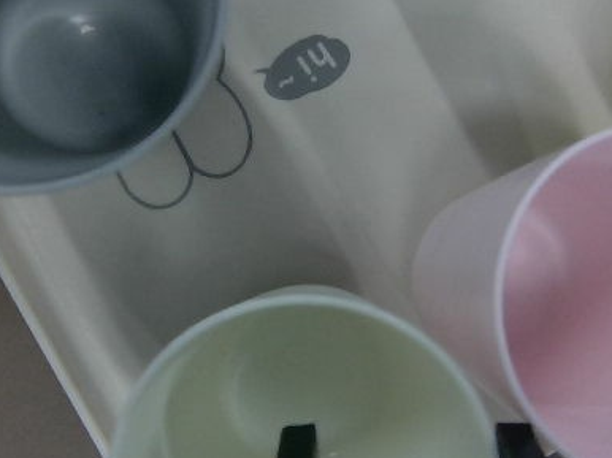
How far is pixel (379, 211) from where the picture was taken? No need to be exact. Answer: Looks like 23cm.
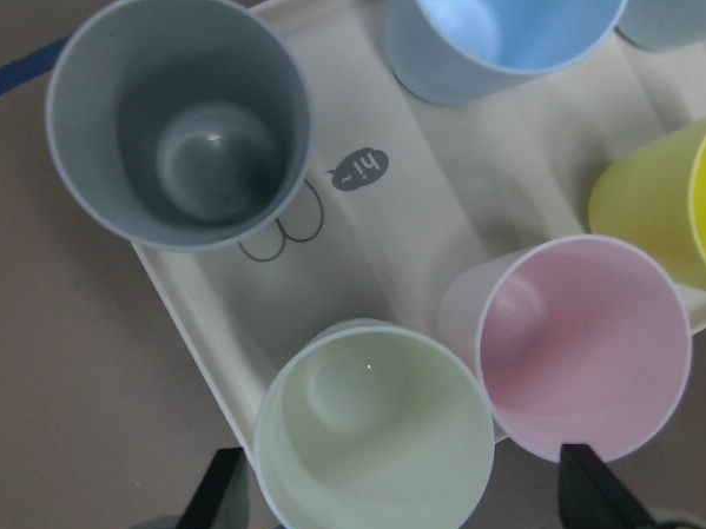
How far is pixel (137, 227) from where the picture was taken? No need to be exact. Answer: Looks like 17cm.
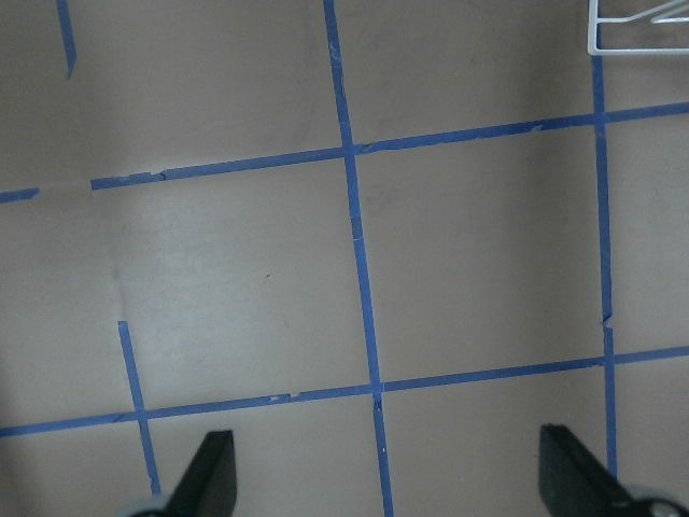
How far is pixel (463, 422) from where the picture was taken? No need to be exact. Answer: Looks like 52cm.
